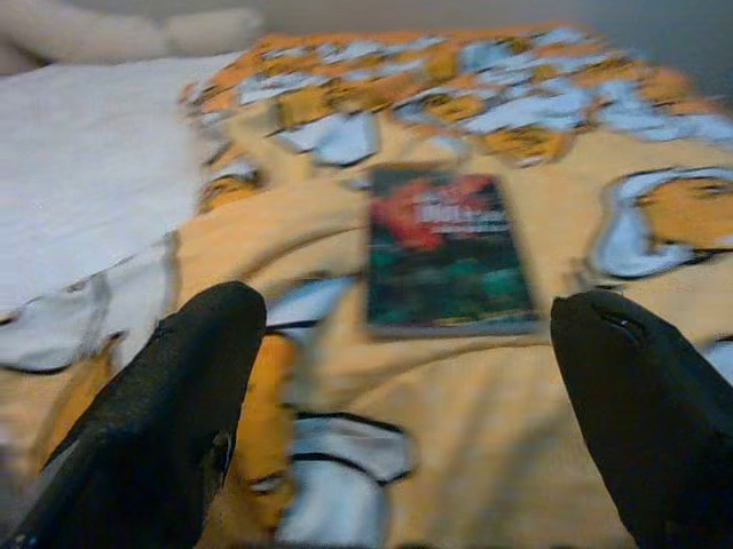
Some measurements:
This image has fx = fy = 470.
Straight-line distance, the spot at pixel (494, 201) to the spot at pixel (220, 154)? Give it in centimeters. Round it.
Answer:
33
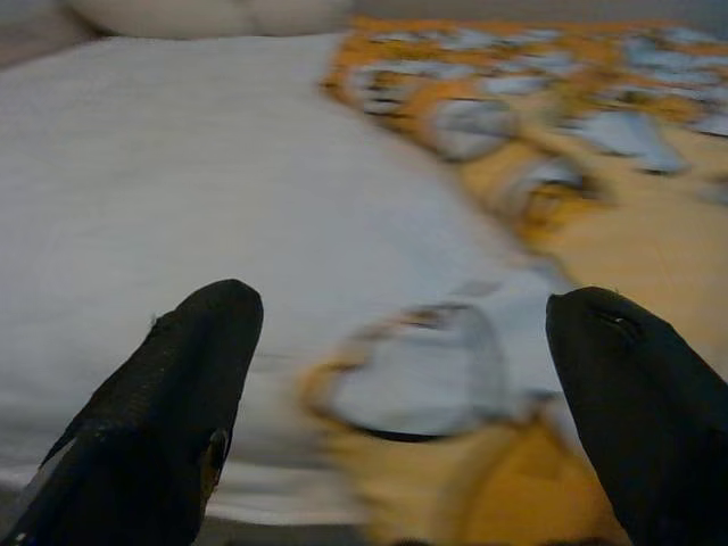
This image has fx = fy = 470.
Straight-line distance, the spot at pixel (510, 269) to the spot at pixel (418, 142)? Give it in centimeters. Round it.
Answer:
30
